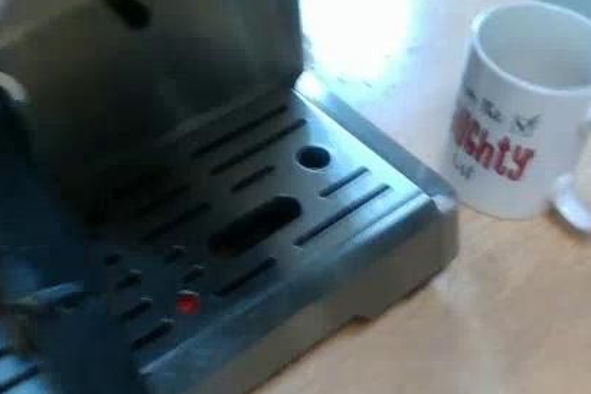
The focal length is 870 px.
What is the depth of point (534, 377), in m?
0.448
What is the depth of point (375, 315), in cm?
45.3
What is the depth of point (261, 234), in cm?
42.6
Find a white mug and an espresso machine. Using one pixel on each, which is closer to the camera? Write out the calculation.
White mug: pixel (531, 140), depth ~ 46.7 cm
Espresso machine: pixel (120, 211), depth ~ 41.5 cm
Comparison: 41.5 < 46.7
Answer: espresso machine
